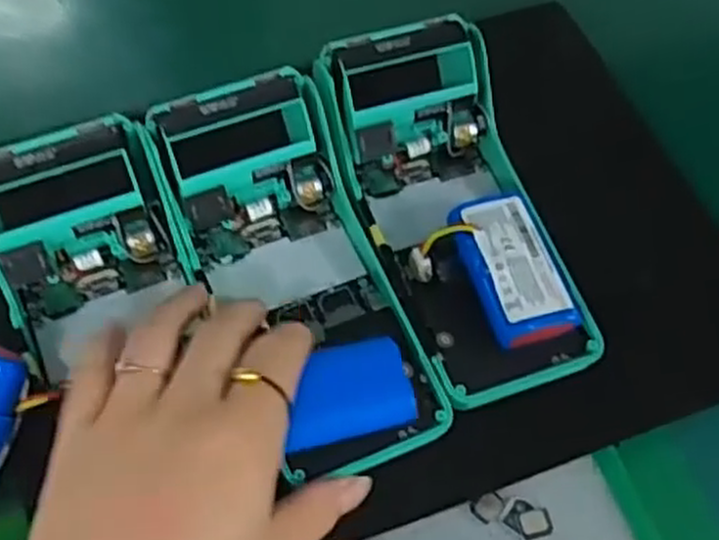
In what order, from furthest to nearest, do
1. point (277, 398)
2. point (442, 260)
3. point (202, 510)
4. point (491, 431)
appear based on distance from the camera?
1. point (442, 260)
2. point (491, 431)
3. point (277, 398)
4. point (202, 510)

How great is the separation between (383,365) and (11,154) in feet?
0.557

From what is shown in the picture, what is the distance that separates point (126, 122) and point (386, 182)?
125 mm

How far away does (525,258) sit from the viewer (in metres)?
0.329

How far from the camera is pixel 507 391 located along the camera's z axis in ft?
1.052

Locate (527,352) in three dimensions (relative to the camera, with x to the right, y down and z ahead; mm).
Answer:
(70, 35, 328)

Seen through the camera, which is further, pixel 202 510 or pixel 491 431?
pixel 491 431

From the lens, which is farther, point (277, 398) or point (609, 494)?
point (609, 494)

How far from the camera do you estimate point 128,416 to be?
260 mm

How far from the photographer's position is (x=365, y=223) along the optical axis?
1.140 feet

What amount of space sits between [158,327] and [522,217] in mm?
161

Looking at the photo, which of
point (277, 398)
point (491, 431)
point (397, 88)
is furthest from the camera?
point (397, 88)

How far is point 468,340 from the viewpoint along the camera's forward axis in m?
0.328

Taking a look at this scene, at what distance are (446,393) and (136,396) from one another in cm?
12.3

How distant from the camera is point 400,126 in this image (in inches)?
14.01

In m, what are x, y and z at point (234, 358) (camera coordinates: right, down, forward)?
(-0.045, 0.032, 0.276)

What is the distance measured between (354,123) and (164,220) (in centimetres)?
9.4

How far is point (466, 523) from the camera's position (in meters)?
0.327

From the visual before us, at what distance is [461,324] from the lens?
13.11 inches

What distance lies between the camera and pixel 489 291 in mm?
325

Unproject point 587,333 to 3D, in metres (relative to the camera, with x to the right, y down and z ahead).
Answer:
(0.097, 0.027, 0.333)

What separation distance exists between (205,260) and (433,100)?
12.6 centimetres

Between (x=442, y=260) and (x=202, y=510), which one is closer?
(x=202, y=510)
